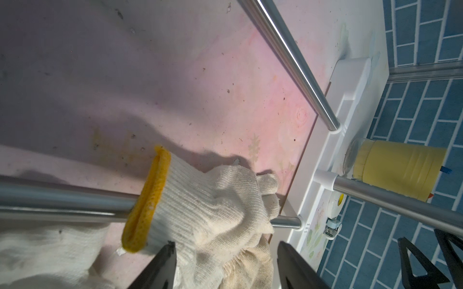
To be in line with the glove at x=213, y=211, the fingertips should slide 0.010 metres left.
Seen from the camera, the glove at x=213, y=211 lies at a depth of 0.123 metres.
